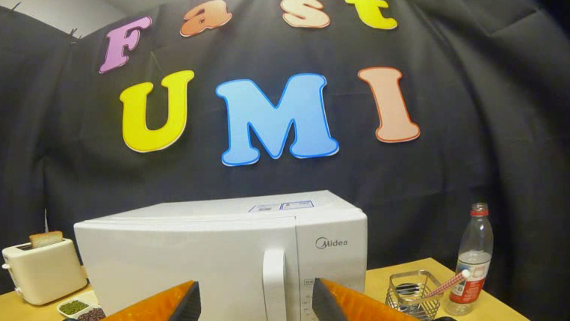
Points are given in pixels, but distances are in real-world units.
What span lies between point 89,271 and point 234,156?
52.6 centimetres

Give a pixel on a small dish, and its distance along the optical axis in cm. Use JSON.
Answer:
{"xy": [83, 310], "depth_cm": 28.3}

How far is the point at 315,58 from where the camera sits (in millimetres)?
752

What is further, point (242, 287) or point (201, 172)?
point (201, 172)

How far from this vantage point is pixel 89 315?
0.271 meters

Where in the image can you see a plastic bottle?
(471, 260)

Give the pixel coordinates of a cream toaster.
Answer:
(43, 269)

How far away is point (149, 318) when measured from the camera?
8.0 cm

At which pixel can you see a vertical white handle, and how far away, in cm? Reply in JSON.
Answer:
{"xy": [276, 301], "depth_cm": 20.4}

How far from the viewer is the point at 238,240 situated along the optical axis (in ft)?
0.757

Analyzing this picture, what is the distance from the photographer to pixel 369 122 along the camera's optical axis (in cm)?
70.5

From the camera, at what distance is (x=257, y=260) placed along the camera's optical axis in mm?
228

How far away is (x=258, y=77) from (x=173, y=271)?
0.690 meters

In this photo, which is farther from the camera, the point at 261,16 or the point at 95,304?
the point at 261,16

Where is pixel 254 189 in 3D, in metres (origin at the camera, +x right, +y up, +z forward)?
(-0.087, -0.095, 0.690)

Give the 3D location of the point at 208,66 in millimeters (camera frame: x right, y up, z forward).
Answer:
(-253, 380, 767)

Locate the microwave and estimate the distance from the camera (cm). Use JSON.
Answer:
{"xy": [222, 271], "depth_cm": 22.9}

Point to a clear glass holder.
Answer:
(411, 293)

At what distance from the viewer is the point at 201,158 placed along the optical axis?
2.339 feet

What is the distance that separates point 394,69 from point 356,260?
30.19 inches

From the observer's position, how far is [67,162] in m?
0.713

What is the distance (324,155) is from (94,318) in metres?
0.742

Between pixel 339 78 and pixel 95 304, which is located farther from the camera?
pixel 339 78
